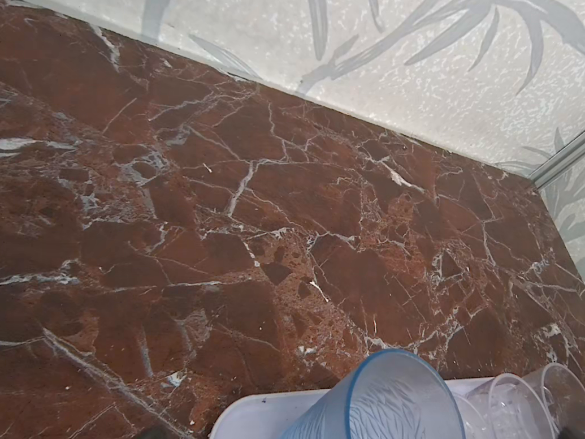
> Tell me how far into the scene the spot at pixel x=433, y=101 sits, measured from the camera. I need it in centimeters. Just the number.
63.5
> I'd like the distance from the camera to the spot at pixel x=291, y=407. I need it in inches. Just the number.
12.7
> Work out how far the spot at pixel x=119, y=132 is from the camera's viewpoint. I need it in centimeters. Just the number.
41.0
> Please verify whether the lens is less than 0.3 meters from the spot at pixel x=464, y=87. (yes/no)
no
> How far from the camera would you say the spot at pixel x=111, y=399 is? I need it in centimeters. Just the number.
28.9
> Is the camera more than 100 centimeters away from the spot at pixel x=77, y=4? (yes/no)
no
